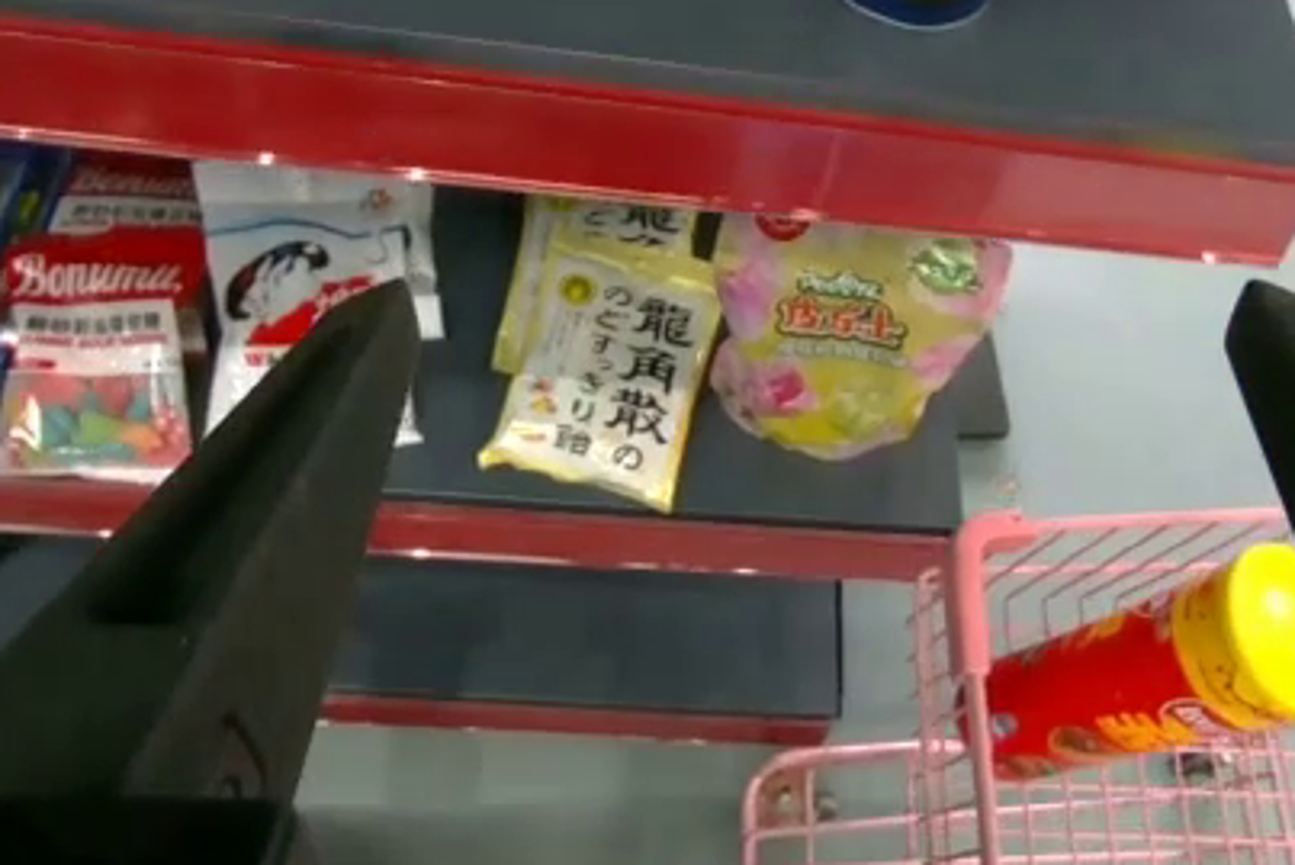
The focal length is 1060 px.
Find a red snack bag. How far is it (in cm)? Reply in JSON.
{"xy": [91, 416], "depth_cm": 67.8}
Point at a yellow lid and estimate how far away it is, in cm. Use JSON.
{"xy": [1286, 644], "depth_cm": 40.6}
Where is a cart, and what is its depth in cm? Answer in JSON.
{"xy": [1258, 821], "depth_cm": 112.0}
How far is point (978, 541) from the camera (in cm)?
50.6
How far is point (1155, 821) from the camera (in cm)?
111.3
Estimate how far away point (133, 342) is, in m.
0.686
